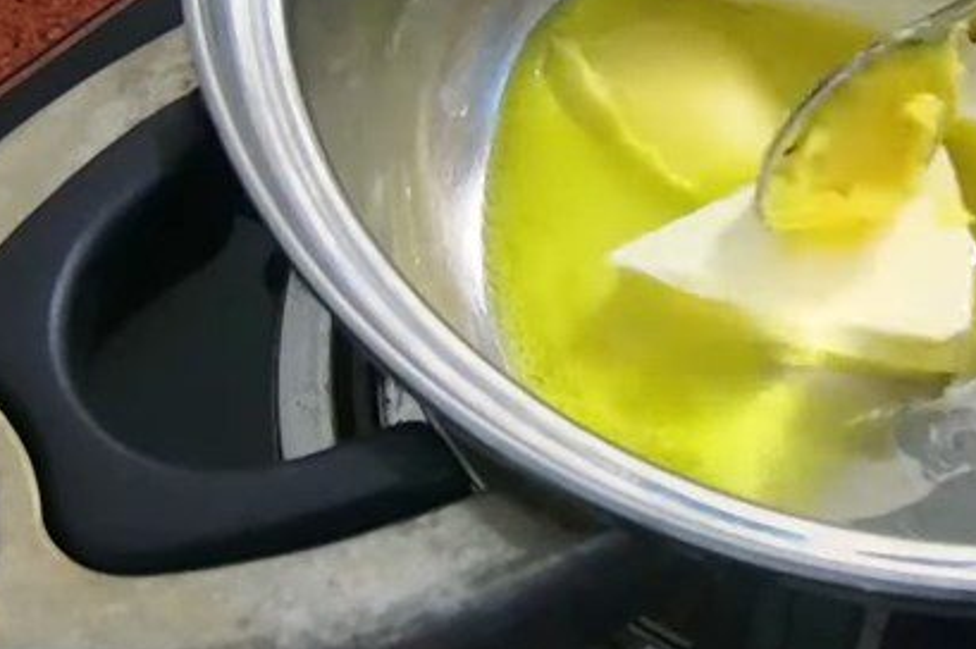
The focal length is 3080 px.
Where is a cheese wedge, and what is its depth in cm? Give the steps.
Location: (831, 277)
Edges: (612, 254), (970, 292)
Size in the image = √((970 - 612)² + (292 - 254)²) = 360 px
True size ≈ 4.9 cm
Distance from the camera = focal length × true size / size in the image = 3080 × 4.9 / 360 = 41.9 cm
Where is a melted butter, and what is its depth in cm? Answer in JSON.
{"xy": [750, 380], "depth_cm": 42.0}
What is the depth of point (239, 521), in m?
0.32
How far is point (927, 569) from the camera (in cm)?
30.2
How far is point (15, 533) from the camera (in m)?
0.32
